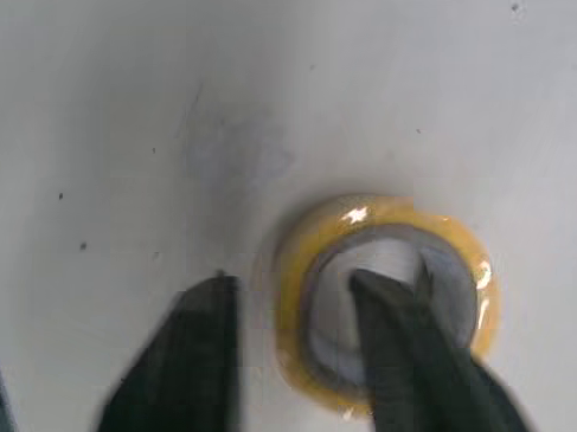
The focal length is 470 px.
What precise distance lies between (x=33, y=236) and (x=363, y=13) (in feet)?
0.293

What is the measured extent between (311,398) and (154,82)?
0.077 metres

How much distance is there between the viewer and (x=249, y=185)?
0.350ft

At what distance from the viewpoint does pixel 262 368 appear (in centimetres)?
10.9

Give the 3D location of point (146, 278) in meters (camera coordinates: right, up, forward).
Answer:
(-0.034, -0.015, 0.107)

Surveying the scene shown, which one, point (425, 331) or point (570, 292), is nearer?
point (425, 331)

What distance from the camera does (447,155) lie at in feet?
0.360

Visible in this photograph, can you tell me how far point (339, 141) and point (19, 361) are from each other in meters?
0.092

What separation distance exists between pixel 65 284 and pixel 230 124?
5.4 cm

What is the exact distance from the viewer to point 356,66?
0.345 feet

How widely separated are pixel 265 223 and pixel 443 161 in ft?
0.143

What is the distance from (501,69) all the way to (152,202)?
8.5 cm

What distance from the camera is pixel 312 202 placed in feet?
0.356

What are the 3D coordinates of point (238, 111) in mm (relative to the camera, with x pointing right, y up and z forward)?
(-11, 23, 104)

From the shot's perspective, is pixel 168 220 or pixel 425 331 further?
pixel 168 220

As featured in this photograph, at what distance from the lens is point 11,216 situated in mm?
103

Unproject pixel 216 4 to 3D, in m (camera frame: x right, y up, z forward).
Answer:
(-0.016, 0.045, 0.100)

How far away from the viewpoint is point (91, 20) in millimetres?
98

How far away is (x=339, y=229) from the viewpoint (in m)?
0.094

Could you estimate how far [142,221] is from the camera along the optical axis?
10.6 cm
